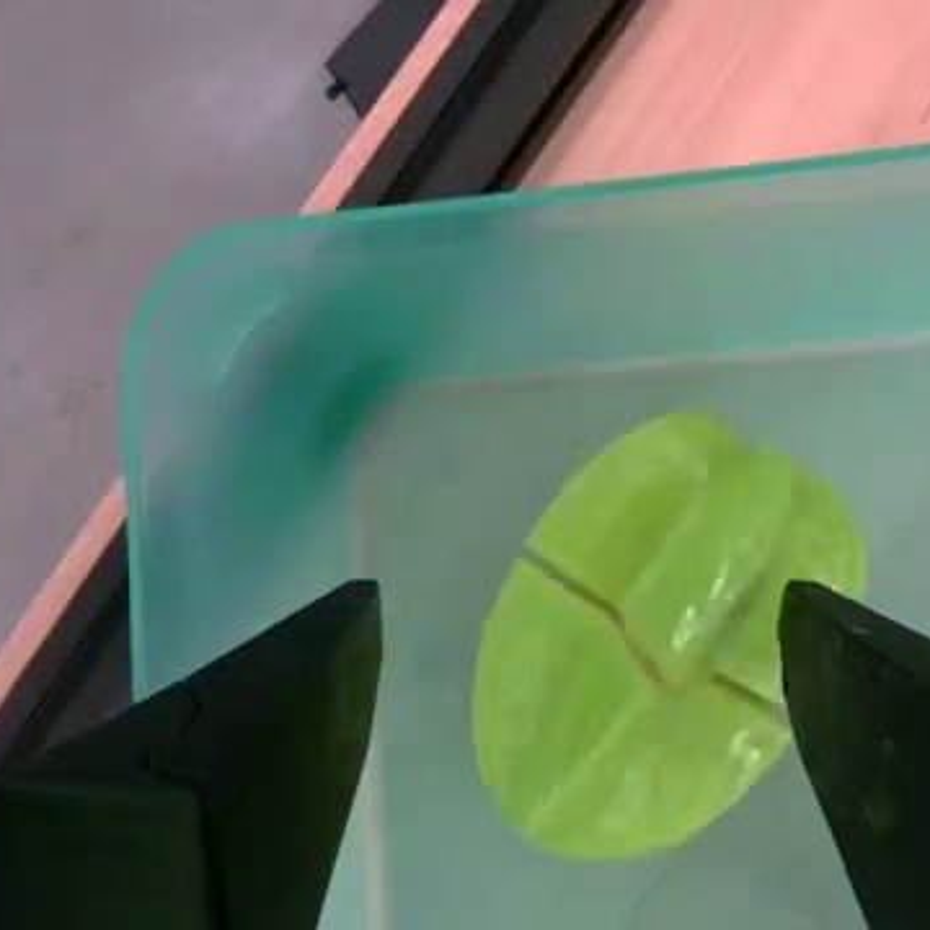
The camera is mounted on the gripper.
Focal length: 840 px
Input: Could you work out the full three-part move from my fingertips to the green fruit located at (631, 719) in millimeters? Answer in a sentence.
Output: Reaching the green fruit located at (631, 719) means the fingers travel 7 mm right, 16 mm down and 0 mm forward.
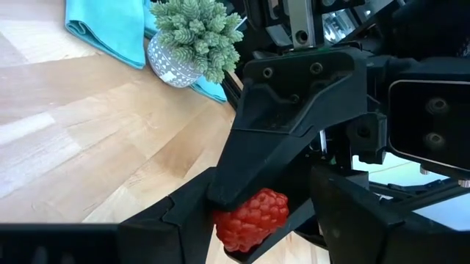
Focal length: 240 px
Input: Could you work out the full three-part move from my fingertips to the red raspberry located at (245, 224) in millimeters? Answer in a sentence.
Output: Reaching the red raspberry located at (245, 224) means the fingers travel 7 mm left, 2 mm down and 30 mm back.
